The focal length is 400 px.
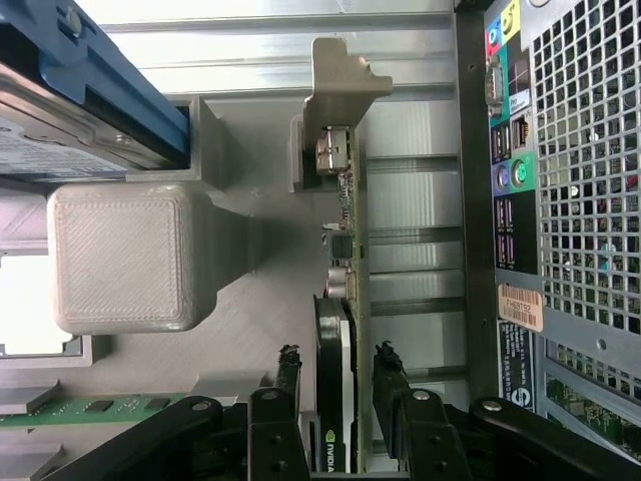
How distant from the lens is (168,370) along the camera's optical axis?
213 millimetres

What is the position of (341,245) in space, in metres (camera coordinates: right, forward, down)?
(0.008, 0.141, 0.000)

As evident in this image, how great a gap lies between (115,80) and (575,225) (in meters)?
0.160

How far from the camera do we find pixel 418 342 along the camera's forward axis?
22.3 centimetres

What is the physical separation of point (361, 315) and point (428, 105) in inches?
5.47

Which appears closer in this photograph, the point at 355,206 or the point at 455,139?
the point at 355,206

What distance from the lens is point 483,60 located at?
0.200 meters

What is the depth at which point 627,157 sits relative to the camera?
0.390ft

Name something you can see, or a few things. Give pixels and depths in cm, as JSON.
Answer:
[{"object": "gpu", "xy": [355, 241], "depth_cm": 13.6}]

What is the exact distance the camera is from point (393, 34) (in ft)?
0.712

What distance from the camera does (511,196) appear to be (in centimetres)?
18.5

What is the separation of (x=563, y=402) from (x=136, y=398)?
22.0cm

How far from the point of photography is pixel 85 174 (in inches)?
7.12

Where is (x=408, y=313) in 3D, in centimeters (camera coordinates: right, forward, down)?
(5.0, 22.2, 3.8)

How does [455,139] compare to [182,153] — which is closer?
[182,153]

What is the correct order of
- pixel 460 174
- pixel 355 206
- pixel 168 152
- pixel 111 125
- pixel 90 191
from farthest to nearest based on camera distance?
pixel 460 174
pixel 168 152
pixel 355 206
pixel 111 125
pixel 90 191

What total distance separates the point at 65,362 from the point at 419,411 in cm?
18.5

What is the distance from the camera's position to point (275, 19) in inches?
8.50
